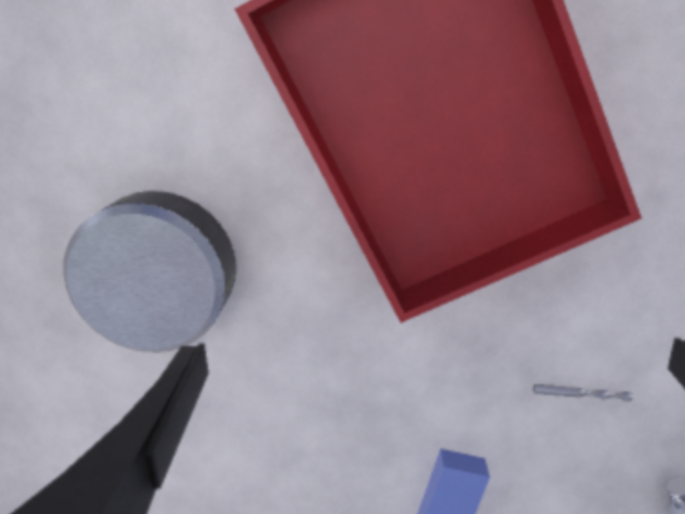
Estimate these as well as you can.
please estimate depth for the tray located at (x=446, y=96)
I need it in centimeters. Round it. 28 cm.
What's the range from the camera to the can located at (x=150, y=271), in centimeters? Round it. 29 cm.
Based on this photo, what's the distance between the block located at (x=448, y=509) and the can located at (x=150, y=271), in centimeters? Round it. 24 cm.
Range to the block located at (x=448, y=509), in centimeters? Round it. 36 cm.
